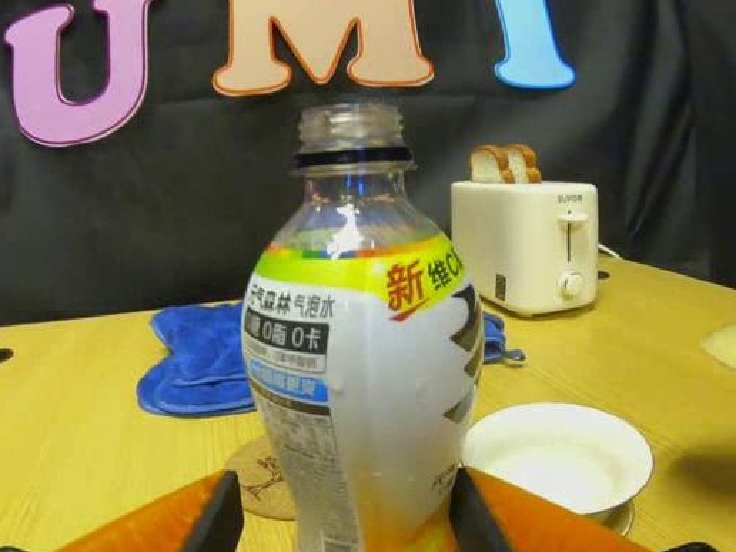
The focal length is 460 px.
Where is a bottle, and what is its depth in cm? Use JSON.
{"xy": [361, 390], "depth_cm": 9.3}
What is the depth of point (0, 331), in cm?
54.8
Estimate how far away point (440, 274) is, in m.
0.099
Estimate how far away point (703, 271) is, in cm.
81.0
